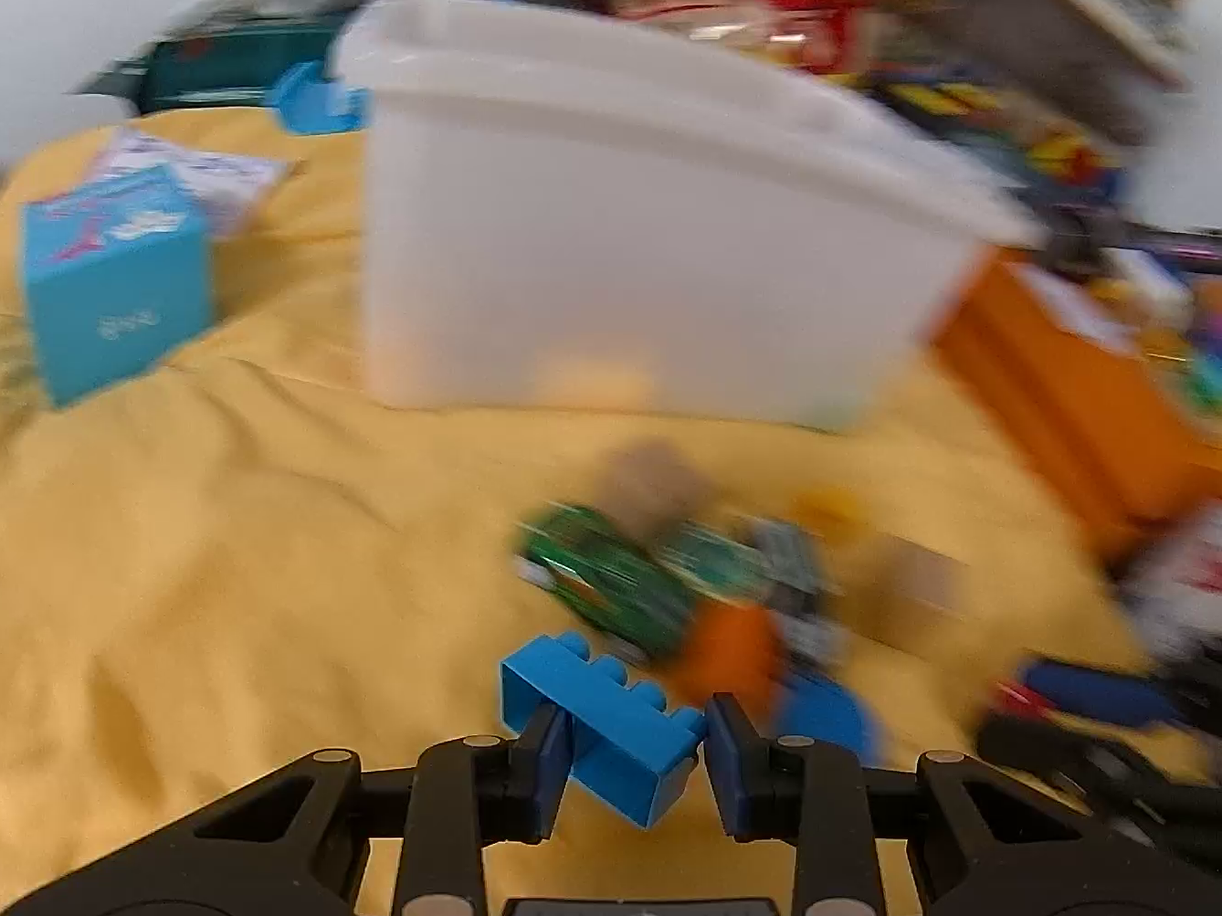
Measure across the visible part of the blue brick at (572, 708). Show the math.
Actual size ≈ 4.9 cm
Edges: (501, 664), (686, 779)
Apparent size = √((686 - 501)² + (779 - 664)²) = 218 px
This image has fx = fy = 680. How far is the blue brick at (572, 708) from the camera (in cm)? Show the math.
Distance from the camera = focal length · actual size / apparent size = 680 · 4.9 / 218 = 15.3 cm
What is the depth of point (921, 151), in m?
0.282
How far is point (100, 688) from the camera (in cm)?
13.7
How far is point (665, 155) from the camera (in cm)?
18.3
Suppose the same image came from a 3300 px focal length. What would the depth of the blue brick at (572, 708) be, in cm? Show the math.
Distance from the camera = focal length · actual size / apparent size = 3300 · 4.9 / 218 = 74.2 cm
